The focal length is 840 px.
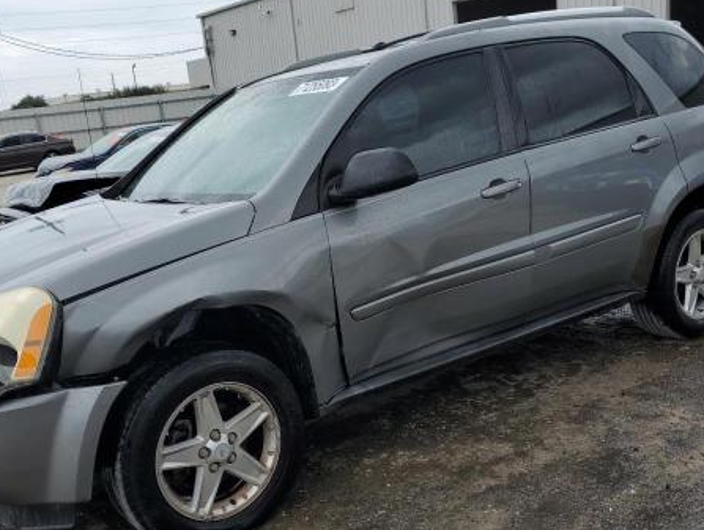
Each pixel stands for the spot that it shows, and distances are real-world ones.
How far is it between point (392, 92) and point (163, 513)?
6.39ft

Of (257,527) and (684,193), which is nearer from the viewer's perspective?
(257,527)

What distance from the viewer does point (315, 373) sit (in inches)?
128

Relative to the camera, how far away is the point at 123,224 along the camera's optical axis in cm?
329

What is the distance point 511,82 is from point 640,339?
6.18 ft

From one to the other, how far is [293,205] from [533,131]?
135 centimetres

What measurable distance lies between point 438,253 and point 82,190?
5908mm

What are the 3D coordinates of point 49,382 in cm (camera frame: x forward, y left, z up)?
(266, 97, -38)

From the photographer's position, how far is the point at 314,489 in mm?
3456

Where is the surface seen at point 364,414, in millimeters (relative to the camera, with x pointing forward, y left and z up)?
(4222, -63, -749)

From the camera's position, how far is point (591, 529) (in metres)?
2.99

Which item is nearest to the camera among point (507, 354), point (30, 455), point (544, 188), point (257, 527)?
point (30, 455)

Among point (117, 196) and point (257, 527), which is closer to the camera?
point (257, 527)

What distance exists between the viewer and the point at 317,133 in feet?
11.2

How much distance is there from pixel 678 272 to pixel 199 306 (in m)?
2.86

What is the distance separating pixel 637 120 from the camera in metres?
4.38

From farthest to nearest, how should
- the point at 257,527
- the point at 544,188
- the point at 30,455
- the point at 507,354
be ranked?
the point at 507,354 → the point at 544,188 → the point at 257,527 → the point at 30,455

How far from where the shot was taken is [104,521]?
3342mm

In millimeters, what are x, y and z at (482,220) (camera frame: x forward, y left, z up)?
(3705, -564, 192)

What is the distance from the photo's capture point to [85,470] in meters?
2.70

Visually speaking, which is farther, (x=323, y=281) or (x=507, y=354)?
(x=507, y=354)

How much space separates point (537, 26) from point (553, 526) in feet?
7.90

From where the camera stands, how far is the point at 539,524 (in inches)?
120
